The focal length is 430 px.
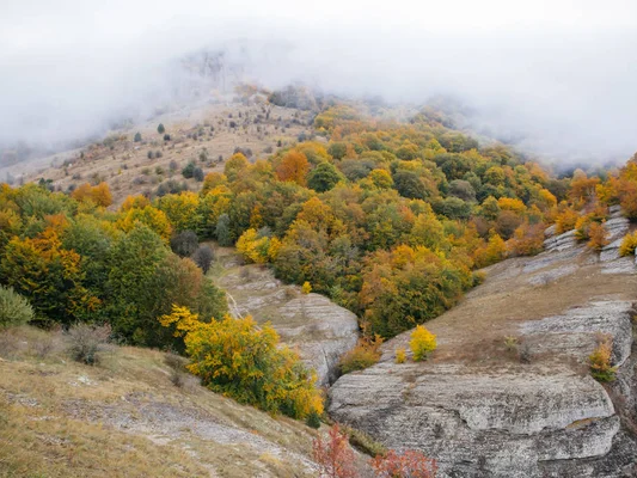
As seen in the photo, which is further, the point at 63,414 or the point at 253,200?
the point at 253,200

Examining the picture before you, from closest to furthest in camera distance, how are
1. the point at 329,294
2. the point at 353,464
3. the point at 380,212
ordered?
the point at 353,464, the point at 329,294, the point at 380,212

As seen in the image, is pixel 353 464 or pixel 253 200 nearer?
pixel 353 464

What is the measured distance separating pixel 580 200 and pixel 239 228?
57535 mm

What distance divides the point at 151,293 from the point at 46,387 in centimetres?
2159

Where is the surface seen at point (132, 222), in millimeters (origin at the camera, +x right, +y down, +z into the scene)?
(-27801, -2398, 64475)

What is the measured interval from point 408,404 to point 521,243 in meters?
38.5

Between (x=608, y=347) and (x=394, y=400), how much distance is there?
51.5 ft

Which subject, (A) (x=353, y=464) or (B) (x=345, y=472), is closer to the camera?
(B) (x=345, y=472)

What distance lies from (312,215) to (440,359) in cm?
3405

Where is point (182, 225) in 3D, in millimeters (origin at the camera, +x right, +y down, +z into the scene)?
(-22820, -2293, 72406)

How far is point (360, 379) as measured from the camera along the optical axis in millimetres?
38400

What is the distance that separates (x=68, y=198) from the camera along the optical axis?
68.7m

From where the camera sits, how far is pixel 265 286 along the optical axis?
56946mm

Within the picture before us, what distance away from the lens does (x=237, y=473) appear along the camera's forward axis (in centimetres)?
1650

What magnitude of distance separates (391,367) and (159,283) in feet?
74.4

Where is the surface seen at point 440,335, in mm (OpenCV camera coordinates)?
(11730, 9264, 41577)

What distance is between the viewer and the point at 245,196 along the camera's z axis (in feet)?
240

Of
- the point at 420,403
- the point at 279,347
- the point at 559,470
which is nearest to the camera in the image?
the point at 559,470

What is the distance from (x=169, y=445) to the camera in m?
17.7

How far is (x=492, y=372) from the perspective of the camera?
3254 centimetres

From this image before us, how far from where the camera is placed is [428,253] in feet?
191

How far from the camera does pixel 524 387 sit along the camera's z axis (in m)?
29.6
